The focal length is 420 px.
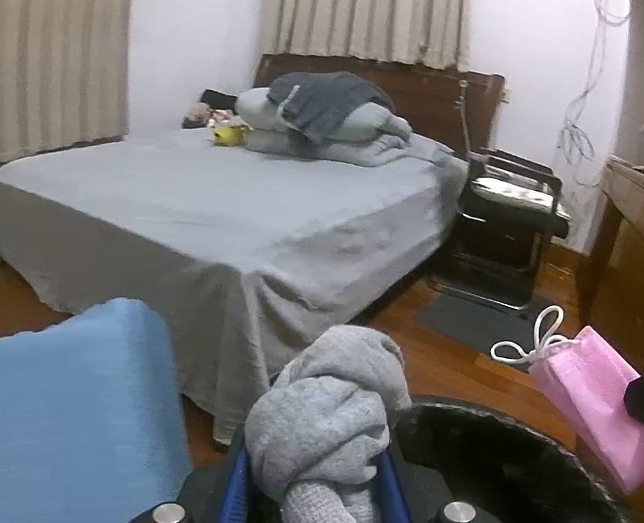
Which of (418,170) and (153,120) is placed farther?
(153,120)

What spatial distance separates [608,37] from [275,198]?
223.0 centimetres

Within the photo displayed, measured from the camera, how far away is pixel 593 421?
14.3cm

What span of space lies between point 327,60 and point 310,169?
149.8 cm

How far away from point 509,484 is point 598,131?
2377mm

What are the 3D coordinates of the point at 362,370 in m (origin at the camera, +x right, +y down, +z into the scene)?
(0.010, 0.027, 0.101)

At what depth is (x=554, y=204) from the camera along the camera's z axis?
1436mm

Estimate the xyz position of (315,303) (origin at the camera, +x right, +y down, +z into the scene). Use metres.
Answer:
(-0.016, 0.104, 1.025)

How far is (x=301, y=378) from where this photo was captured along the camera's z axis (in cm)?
10.1

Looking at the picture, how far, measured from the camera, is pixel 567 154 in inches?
82.26

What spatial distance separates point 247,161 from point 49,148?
1.468 meters

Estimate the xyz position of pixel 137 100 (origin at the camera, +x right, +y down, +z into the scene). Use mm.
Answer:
(-1280, -1187, 2615)

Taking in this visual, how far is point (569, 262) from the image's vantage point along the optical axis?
2.243m

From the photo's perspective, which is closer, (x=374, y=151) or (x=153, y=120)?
(x=374, y=151)

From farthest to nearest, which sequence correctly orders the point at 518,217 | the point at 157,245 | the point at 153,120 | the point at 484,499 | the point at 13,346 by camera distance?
the point at 153,120, the point at 518,217, the point at 157,245, the point at 13,346, the point at 484,499

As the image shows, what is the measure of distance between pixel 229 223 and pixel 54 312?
3.063ft

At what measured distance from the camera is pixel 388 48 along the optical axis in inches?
94.88

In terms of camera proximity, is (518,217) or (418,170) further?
(418,170)

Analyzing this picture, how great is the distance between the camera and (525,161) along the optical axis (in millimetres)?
1784

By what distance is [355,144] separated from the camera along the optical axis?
175.1cm

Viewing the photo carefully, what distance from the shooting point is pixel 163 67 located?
2693 millimetres

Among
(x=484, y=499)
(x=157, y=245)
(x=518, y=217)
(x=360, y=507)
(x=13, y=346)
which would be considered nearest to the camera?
(x=360, y=507)

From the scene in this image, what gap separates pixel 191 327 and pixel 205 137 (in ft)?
5.524
